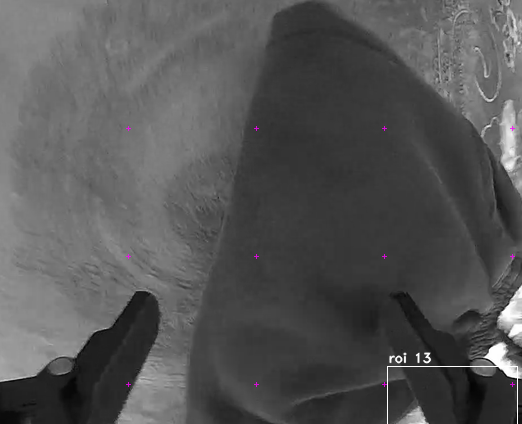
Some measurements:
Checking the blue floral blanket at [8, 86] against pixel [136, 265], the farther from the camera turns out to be pixel [136, 265].
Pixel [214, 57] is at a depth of 0.152 meters.
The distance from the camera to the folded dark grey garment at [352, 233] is 0.129 meters.
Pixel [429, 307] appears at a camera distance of 0.140 meters.
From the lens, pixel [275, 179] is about 0.135 meters away.
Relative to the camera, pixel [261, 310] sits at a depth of 0.129 meters.
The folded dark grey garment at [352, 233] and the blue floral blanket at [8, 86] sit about 0.152 meters from each other.
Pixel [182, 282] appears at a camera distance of 0.171 meters.
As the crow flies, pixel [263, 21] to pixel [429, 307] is 0.161 meters.
